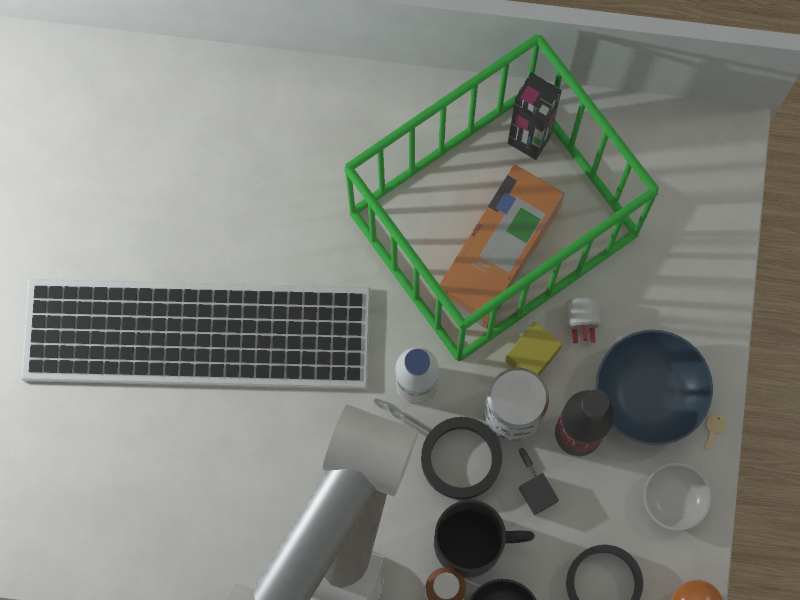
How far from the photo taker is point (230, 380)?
2.403 metres

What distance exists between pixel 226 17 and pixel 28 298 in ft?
1.425

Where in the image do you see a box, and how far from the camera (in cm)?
[533, 115], 232.0 cm

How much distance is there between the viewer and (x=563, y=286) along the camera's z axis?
7.968 feet

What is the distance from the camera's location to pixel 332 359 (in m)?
2.405

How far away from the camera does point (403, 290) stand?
2441 millimetres

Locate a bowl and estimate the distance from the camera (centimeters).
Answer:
[656,386], 240.9 centimeters

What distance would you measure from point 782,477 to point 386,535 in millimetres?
1119

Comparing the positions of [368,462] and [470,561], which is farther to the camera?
[470,561]

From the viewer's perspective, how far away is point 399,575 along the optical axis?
7.755 feet

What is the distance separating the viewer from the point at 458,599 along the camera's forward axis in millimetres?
2264

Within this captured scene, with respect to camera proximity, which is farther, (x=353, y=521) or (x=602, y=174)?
(x=602, y=174)

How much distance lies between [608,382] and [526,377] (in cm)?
14.3

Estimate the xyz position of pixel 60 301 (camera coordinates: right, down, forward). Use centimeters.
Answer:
(-42.9, 0.2, 242.3)

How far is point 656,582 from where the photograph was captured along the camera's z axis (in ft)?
7.743

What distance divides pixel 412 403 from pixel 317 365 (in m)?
0.128

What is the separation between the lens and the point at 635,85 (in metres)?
2.475

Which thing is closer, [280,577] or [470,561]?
[280,577]

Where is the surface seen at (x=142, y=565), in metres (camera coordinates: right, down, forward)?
(-0.318, 0.328, 2.368)
